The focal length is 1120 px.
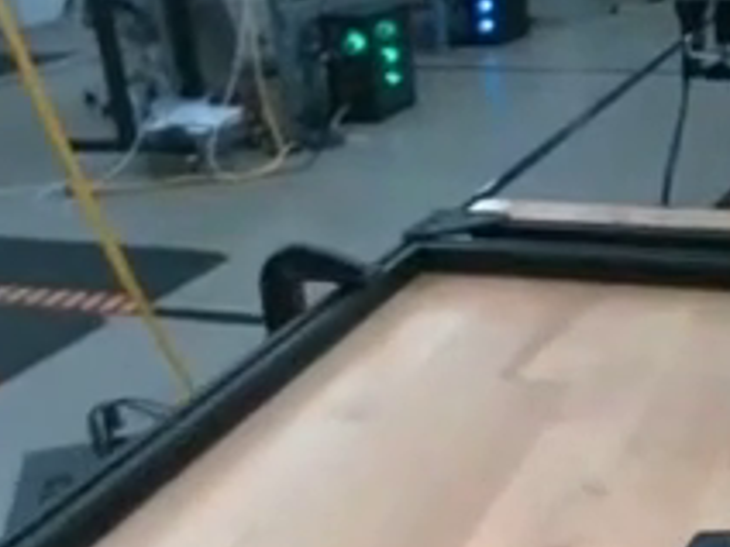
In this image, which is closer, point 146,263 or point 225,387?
point 225,387

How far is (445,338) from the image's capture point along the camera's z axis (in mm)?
688

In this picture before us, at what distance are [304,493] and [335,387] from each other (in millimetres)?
117

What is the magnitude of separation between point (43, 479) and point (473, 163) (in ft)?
11.08

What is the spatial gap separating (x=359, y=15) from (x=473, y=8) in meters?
0.94

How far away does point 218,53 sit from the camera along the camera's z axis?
16.199ft

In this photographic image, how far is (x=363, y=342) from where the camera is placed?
696 mm

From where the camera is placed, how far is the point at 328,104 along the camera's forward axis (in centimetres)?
503.7

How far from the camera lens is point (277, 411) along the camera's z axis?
24.41 inches

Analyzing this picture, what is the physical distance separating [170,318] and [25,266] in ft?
2.39

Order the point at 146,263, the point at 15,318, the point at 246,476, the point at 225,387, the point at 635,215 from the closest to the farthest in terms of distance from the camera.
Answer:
the point at 246,476, the point at 225,387, the point at 635,215, the point at 15,318, the point at 146,263

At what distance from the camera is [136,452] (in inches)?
21.86

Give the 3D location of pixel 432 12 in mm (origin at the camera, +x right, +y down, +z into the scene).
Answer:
(361, -1305, 5841)

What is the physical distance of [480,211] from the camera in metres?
0.86

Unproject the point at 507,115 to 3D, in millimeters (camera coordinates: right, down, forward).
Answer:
(650, -710, 5108)

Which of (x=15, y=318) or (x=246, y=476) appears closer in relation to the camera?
(x=246, y=476)

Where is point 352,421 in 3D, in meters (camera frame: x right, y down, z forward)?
(-0.005, 0.077, 0.595)

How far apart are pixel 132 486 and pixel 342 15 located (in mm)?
4711

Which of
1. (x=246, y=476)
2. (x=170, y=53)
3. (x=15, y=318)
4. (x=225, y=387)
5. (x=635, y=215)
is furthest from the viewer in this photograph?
(x=170, y=53)

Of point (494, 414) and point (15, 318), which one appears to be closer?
point (494, 414)

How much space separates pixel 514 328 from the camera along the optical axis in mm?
688

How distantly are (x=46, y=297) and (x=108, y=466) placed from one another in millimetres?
3002

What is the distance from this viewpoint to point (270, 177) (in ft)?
14.63
